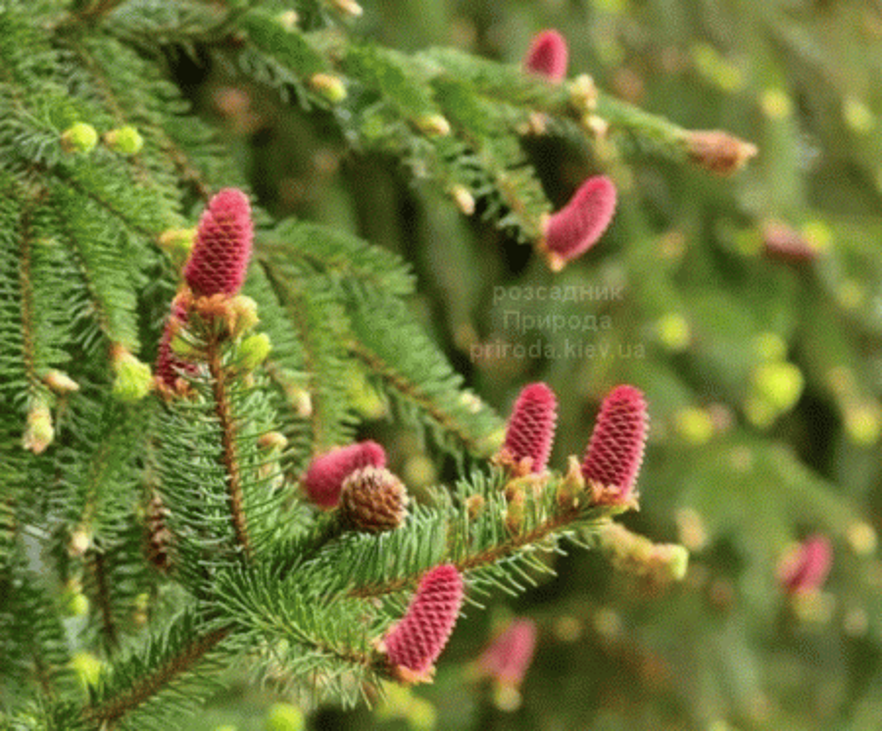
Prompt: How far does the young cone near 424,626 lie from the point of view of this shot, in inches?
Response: Its depth is about 22.9 inches.

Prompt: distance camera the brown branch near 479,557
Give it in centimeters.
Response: I'd say 62.0 centimeters.

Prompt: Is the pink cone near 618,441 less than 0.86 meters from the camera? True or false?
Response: True

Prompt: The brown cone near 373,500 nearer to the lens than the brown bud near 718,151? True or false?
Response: True

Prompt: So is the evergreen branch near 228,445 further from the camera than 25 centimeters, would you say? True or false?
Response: True

